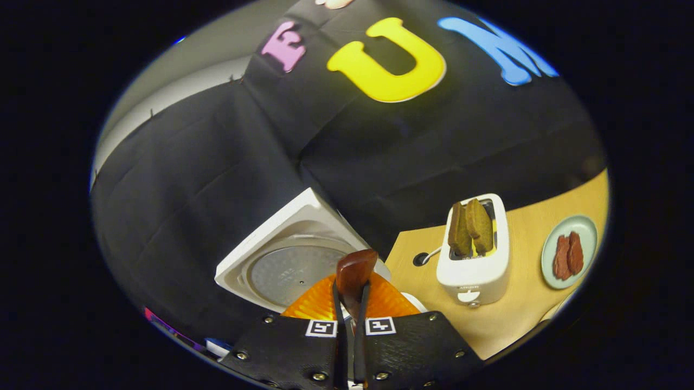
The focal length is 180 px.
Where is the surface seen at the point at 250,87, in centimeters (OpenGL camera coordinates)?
(-42.0, 53.4, -50.4)

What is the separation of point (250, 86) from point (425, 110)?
2.277 feet

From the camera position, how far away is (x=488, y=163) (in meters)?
0.36

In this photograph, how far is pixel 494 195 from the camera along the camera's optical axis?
264 mm

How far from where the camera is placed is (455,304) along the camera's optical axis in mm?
269

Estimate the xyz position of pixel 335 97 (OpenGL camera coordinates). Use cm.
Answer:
(-4.0, 34.9, -45.1)

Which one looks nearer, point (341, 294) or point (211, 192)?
point (341, 294)

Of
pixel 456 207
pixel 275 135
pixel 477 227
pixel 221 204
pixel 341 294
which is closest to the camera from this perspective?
pixel 341 294

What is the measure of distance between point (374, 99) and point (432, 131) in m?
0.19

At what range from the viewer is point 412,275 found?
0.44m

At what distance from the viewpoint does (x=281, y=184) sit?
25.01 inches

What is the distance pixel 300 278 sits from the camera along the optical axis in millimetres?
231

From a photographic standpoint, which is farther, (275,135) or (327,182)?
(327,182)

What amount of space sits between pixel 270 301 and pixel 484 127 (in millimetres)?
655

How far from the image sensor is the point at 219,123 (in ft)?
1.89

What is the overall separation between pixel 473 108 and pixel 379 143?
310mm

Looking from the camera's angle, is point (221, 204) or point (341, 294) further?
point (221, 204)

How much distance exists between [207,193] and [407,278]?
936 millimetres

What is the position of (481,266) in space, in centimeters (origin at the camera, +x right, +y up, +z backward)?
(19.7, -11.6, -18.3)

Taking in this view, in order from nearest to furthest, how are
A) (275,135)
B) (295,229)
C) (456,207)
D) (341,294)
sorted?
(341,294) → (295,229) → (456,207) → (275,135)

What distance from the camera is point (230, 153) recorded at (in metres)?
0.62

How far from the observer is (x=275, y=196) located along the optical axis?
0.65 m

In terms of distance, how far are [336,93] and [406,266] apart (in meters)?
0.65
